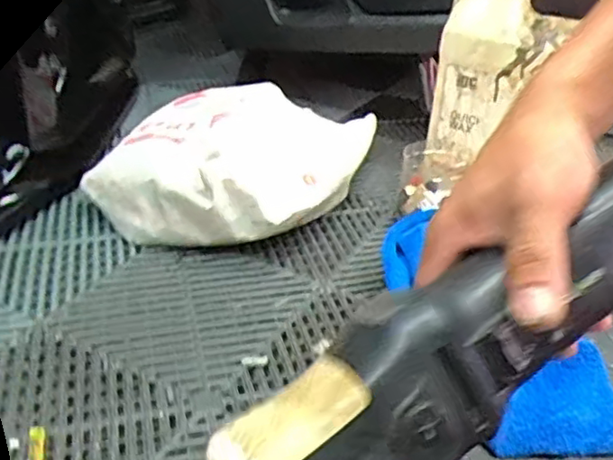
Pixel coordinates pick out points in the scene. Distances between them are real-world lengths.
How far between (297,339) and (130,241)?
0.24 metres

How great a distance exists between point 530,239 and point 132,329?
425 mm

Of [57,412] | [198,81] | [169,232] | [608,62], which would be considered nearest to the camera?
[608,62]

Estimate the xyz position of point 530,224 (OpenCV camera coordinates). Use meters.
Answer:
(0.099, -0.003, 0.286)

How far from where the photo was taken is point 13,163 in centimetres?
70.6

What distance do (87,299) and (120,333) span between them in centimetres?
7.3

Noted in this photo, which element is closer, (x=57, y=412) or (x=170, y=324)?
(x=57, y=412)

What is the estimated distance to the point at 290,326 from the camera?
625 mm

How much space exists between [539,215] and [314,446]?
0.457ft

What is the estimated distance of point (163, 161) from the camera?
2.458 ft

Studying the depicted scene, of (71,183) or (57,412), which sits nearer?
(57,412)

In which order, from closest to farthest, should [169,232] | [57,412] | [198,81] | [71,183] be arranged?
[57,412] → [169,232] → [71,183] → [198,81]

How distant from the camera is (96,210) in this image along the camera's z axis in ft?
2.50

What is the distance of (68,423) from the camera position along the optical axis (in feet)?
1.70

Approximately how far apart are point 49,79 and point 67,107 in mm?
44

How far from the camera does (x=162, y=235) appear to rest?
0.71 meters

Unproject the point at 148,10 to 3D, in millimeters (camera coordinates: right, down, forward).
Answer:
(-419, -581, 1713)

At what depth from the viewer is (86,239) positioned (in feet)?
2.43

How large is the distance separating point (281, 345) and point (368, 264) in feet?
0.52

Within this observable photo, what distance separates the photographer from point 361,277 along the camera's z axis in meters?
0.69

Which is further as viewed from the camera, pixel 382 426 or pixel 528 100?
pixel 528 100

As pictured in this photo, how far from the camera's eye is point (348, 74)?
1144 millimetres

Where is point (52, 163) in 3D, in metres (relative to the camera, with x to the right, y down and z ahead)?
(-0.317, -0.083, 0.807)
